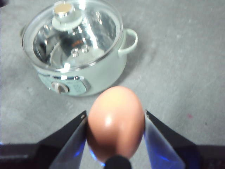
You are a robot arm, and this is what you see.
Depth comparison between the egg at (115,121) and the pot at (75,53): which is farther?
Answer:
The pot.
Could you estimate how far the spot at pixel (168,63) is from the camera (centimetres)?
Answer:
Approx. 46.6 cm.
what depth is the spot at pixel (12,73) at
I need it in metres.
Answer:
Approx. 0.501 m.
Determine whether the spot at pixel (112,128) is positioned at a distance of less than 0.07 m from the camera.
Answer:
No.
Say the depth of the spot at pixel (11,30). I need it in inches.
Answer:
Approx. 23.9 in.
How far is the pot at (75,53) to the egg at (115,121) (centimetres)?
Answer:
Approx. 43.2 cm.
